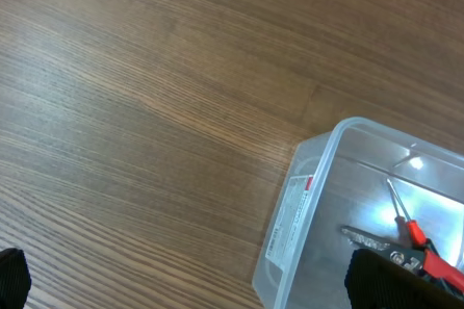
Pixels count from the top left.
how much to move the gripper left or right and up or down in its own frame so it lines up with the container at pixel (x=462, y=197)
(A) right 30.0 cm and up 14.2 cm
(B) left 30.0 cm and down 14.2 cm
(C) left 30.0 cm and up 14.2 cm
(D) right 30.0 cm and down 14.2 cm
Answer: D
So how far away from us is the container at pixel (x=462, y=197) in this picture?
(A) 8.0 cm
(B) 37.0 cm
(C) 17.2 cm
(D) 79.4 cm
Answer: B
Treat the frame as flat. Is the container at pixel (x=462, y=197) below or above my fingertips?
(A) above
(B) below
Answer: A
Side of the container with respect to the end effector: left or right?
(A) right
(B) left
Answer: A
